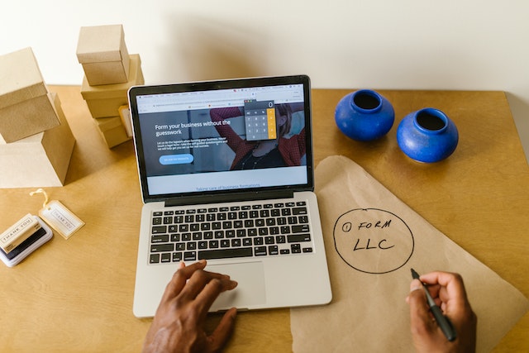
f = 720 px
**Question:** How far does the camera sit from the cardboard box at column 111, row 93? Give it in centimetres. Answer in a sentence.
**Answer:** From where the picture was taken, the cardboard box at column 111, row 93 is about 128.6 centimetres away.

